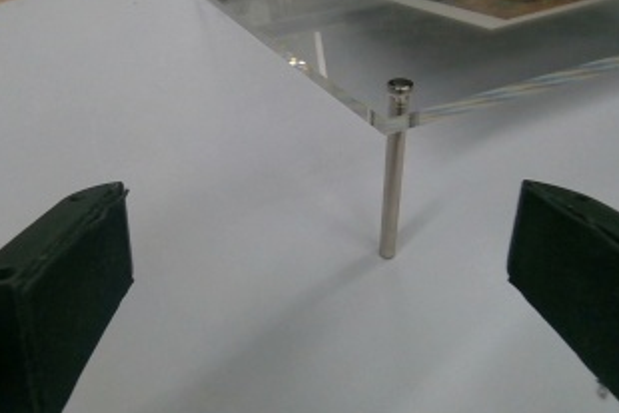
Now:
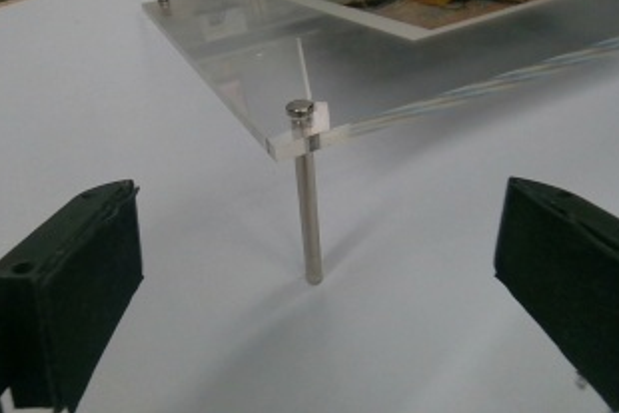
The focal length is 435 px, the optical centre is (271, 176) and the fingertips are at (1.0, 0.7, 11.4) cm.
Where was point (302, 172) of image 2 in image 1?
[393, 149]
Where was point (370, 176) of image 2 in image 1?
[439, 160]
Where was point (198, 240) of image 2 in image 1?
[272, 213]
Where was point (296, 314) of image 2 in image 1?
[366, 287]
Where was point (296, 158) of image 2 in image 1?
[389, 136]
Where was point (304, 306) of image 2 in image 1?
[375, 280]
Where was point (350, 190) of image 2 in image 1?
[420, 172]
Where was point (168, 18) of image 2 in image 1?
[225, 2]
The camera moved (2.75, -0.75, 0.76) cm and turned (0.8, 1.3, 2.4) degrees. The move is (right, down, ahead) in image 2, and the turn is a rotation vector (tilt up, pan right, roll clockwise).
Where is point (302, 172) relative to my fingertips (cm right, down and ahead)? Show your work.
Match in image 1: (393, 149)
Lens distortion: small
Corrected for the turn = (393, 149) rotated by (-0.8, -1.3, -2.4) degrees = (381, 150)
Disparity in x = 381 - 302 = 79 px
Pixels from centre = 381 - 271 = 110 px
Depth = (focal length × move right - pixels from centre × move ahead) / disparity = (435 × 2.75 - 110 × 0.76) / 79 = (1196.25 - 83.6) / 79 = 1112.65 / 79 = 14.1 cm
Right of the camera = (x - centre x) × depth / focal length = (302 - 271) × 14.1 / 435 = 1.0 cm
Down from the camera = (y - centre y) × depth / focal length = (172 - 176) × 14.1 / 435 = -0.1 cm
Offset = (right, down, depth) - fingertips = (1.0, -0.1, 14.1) - (1.0, 0.7, 11.4) = (0.0, -0.8, 2.7) cm
Would the fingertips close on that exact spot? no
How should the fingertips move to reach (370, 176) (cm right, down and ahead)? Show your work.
Match in image 1: (439, 160)
Lens distortion: small
Corrected for the turn = (439, 160) rotated by (-0.8, -1.3, -2.4) degrees = (427, 159)
Disparity in x = 427 - 370 = 57 px
Pixels from centre = 427 - 271 = 156 px
Depth = (focal length × move right - pixels from centre × move ahead) / disparity = (435 × 2.75 - 156 × 0.76) / 57 = (1196.25 - 118.56) / 57 = 1077.69 / 57 = 18.9 cm
Right of the camera = (x - centre x) × depth / focal length = (370 - 271) × 18.9 / 435 = 4.3 cm
Down from the camera = (y - centre y) × depth / focal length = (176 - 176) × 18.9 / 435 = 0.0 cm
Offset = (right, down, depth) - fingertips = (4.3, 0.0, 18.9) - (1.0, 0.7, 11.4) = (3.3, -0.7, 7.5) cm
Would the fingertips close on that exact spot? no
